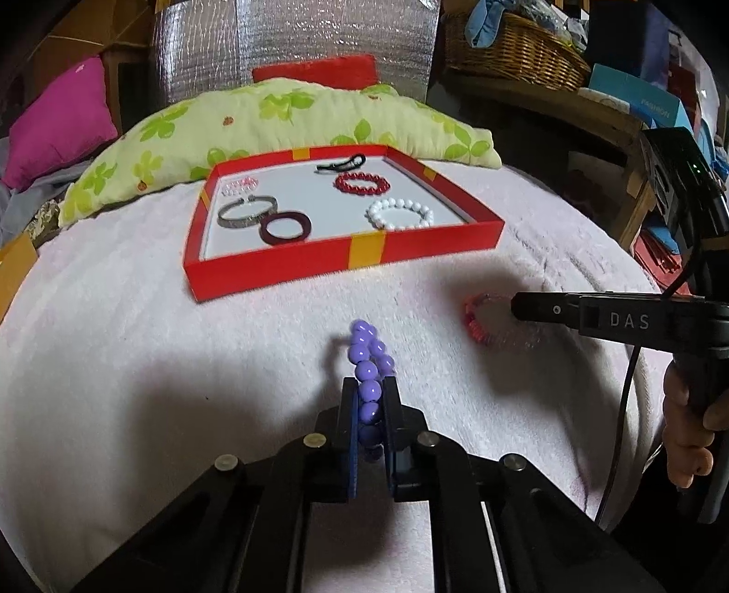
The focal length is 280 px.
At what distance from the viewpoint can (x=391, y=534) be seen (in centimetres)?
8.8

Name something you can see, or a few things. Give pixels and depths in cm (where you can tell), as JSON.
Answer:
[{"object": "green leaf-print pillow", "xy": [273, 121], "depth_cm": 37.3}, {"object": "wicker basket", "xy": [513, 47]}, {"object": "silver cuff", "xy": [248, 213], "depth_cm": 25.7}, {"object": "dark ring bangle", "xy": [286, 227]}, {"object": "magenta cushion", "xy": [61, 121]}, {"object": "purple bead bracelet", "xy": [369, 365]}]

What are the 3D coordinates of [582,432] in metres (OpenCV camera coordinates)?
(0.135, 0.081, 0.121)

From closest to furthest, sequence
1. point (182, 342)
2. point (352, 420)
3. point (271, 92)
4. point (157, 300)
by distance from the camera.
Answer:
point (352, 420), point (182, 342), point (157, 300), point (271, 92)

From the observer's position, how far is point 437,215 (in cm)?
28.0

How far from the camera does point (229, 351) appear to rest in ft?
0.485

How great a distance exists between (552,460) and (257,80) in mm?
1098

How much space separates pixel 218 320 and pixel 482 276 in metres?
0.198

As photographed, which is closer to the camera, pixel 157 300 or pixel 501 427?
pixel 501 427

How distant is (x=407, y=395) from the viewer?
0.136 meters

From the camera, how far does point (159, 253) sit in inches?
8.43

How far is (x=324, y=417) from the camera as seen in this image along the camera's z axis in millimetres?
95

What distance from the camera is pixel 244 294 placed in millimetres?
182

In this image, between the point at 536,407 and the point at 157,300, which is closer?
the point at 536,407

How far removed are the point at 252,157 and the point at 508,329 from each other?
379 millimetres

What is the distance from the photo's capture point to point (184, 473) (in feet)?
0.310

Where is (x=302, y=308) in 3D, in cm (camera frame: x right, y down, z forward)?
(-3.9, 0.7, 17.6)

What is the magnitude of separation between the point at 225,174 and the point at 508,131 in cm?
109.2
